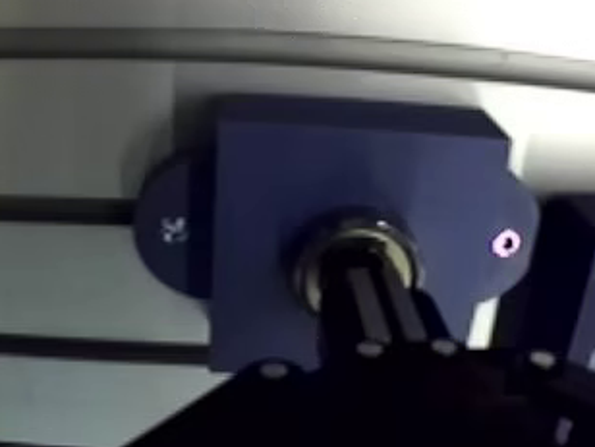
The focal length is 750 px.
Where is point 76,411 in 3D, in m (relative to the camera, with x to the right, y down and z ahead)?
(-0.076, 0.065, 0.243)

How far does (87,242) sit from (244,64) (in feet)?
0.232

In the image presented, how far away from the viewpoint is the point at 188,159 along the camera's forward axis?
196 millimetres

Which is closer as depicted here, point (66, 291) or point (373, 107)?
point (373, 107)

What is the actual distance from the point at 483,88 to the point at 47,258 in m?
0.138

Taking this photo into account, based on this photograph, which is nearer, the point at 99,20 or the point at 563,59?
the point at 99,20

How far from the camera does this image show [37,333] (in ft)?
0.746

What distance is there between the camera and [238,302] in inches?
7.73

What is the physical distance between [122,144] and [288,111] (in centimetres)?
4.9

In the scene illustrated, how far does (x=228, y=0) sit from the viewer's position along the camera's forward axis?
0.185 meters

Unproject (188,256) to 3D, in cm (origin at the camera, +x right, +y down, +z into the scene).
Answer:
(-3.0, 0.9, 20.4)

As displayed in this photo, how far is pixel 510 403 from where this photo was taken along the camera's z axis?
0.115 m

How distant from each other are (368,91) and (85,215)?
0.090 meters

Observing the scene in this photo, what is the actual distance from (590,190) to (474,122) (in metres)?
0.054

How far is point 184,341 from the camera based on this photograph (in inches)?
9.16

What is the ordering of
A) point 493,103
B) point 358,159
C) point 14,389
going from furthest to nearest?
point 14,389, point 493,103, point 358,159

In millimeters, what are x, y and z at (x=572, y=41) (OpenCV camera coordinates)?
(79, -51, 197)

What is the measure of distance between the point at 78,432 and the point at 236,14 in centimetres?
15.5

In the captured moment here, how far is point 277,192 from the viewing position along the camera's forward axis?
185mm

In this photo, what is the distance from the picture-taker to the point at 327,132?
18.0 centimetres

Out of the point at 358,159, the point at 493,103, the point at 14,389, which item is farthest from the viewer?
the point at 14,389

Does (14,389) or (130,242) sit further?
(14,389)

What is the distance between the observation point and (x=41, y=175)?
20.2cm
